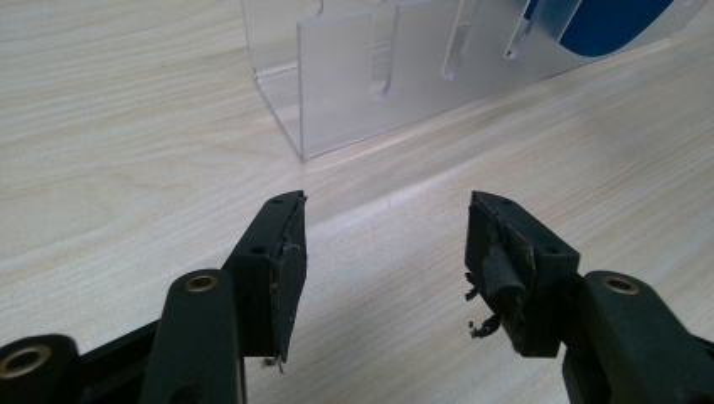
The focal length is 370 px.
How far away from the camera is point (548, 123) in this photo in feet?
0.663

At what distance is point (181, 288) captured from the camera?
0.067 m

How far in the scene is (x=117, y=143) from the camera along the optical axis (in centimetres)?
16.6

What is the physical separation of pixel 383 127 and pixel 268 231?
0.114m

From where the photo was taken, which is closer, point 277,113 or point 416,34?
point 416,34

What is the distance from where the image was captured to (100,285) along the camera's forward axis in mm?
130

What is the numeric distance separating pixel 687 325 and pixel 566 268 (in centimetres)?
11.7

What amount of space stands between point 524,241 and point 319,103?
0.097 meters

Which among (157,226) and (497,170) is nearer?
(157,226)

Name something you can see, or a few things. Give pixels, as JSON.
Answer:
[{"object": "blue band", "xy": [603, 21]}]

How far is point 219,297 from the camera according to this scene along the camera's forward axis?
6.4cm

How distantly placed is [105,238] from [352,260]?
9.6cm

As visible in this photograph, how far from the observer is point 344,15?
11.9 cm

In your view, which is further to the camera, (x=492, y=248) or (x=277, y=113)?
(x=277, y=113)

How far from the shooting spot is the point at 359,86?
0.484ft

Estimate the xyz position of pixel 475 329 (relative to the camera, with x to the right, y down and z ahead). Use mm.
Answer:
(44, 47, 134)

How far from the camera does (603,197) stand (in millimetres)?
176

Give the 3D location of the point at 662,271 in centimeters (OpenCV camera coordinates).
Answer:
(13.3, 3.1, 15.6)
